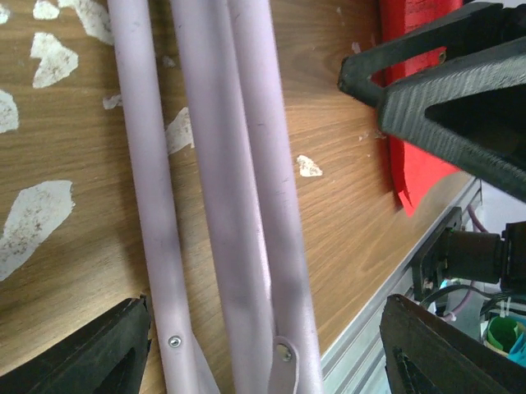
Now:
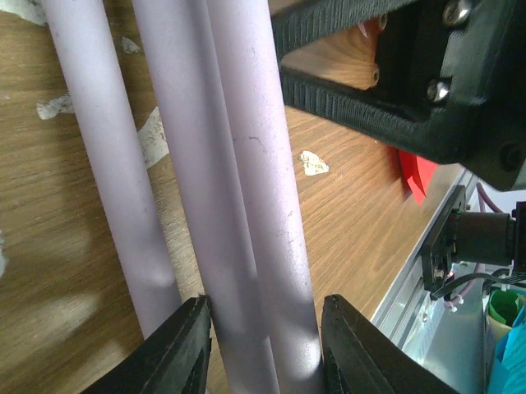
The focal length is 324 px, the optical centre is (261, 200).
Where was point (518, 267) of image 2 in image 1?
[504, 283]
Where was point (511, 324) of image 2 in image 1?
[508, 351]
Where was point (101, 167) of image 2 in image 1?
[144, 143]
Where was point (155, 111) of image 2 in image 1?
[183, 109]
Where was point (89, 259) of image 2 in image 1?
[126, 214]
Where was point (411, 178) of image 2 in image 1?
[402, 192]
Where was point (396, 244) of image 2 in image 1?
[386, 251]
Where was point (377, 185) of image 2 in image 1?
[368, 194]
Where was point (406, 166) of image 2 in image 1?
[398, 181]
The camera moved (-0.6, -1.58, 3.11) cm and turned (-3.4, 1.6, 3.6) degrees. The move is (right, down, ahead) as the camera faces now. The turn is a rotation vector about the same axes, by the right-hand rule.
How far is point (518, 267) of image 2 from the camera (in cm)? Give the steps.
In image 1: (504, 283)
Lens distortion: small
Without the rotation = (504, 283) rotated by (3.4, -1.6, -3.6) degrees = (491, 247)
Shift in x = 491 − 518 = -27 px
Pixels from centre = 491 − 261 = 230 px
Depth = (focal length × move right − pixels from centre × move ahead) ÷ shift = (324 × (-0.6) − 230 × 3.11) ÷ (-27) = (-194.4 − 715.3) ÷ (-27) = -909.7 ÷ (-27) = 33.7 cm
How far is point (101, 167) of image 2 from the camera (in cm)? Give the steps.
In image 1: (144, 143)
Lens distortion: small
Without the rotation = (144, 143) rotated by (3.4, -1.6, -3.6) degrees = (128, 130)
Shift in y = 130 − 167 = -37 px
Pixels from centre = 130 − 200 = -70 px
Depth = (focal length × move down − pixels from centre × move ahead) ÷ shift = (324 × (-1.58) − (-70) × 3.11) ÷ (-37) = (-511.92 − (-217.7)) ÷ (-37) = -294.22 ÷ (-37) = 8.0 cm
